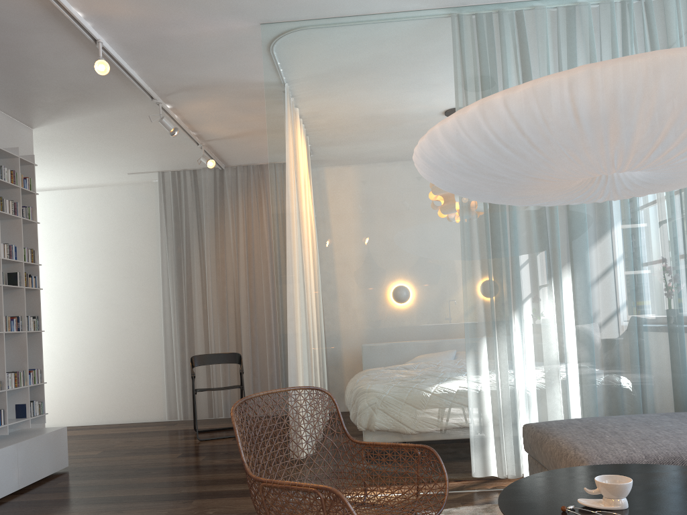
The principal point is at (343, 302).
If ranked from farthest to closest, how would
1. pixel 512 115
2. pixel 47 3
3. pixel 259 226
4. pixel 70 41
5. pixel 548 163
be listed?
pixel 259 226, pixel 70 41, pixel 47 3, pixel 548 163, pixel 512 115

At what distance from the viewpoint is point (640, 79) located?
1554mm

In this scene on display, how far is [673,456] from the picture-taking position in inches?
87.5

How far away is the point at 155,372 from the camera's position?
6808mm

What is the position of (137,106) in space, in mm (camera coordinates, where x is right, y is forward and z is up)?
(-1611, 4647, 1534)

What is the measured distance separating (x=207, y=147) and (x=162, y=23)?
2.37 m

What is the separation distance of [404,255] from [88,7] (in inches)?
86.6

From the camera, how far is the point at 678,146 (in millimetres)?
1797

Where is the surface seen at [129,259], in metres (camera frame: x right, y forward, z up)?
(-2.48, 6.87, 0.49)

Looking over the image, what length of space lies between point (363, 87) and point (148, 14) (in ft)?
4.16

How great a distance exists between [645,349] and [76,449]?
15.5 feet

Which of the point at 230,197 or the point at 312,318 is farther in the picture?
the point at 230,197

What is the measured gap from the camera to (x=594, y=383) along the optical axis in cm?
334

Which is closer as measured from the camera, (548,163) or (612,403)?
(548,163)

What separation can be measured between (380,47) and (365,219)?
3.31ft

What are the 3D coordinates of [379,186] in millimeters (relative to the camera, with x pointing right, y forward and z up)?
(208, 3435, 668)

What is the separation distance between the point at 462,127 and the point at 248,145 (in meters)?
4.24

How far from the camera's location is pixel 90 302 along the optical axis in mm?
6876

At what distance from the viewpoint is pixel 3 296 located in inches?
172

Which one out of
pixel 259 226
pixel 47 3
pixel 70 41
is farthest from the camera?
pixel 259 226

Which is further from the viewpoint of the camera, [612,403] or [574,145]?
[612,403]

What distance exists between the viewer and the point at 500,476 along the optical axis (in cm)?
335

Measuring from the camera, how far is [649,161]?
1.90 meters
